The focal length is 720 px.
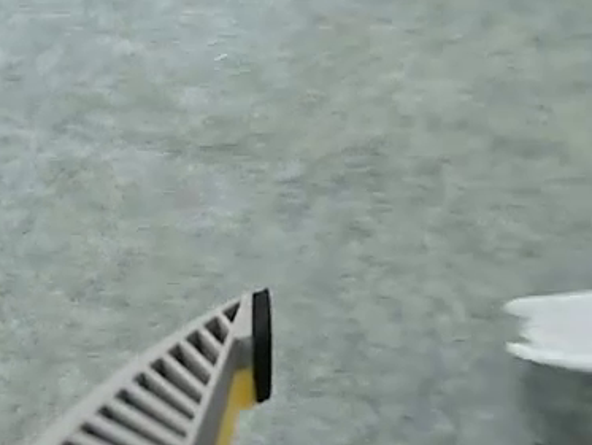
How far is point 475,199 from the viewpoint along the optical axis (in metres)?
0.315

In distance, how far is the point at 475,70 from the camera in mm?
339

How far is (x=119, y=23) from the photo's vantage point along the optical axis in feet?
1.206

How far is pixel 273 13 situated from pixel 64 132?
0.391 ft

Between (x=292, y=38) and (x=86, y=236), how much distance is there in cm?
13.8

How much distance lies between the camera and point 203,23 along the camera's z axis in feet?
1.192

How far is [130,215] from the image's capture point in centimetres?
32.5

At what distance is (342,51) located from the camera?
1.148ft

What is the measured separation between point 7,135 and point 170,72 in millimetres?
84

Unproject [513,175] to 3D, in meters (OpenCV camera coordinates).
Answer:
(0.096, -0.021, 0.318)

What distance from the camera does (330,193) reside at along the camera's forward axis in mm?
321

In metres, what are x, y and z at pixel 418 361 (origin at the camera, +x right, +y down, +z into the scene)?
(0.049, 0.056, 0.291)

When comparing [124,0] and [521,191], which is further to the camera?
[124,0]

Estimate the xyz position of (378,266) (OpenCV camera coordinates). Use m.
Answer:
(0.035, 0.019, 0.307)

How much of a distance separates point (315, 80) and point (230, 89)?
4.1 cm

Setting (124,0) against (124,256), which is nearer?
(124,256)

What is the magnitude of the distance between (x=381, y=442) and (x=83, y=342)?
12.9 cm

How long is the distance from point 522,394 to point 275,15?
21.3 centimetres

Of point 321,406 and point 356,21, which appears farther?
point 356,21

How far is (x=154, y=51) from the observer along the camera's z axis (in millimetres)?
359

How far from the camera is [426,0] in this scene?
0.357 metres
